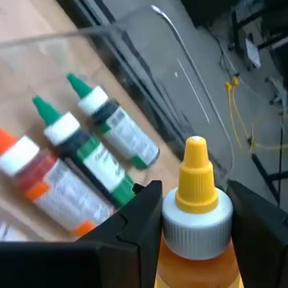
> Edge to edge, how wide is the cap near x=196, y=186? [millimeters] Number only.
23
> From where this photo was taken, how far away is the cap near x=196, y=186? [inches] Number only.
3.3
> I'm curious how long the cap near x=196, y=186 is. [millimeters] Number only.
41
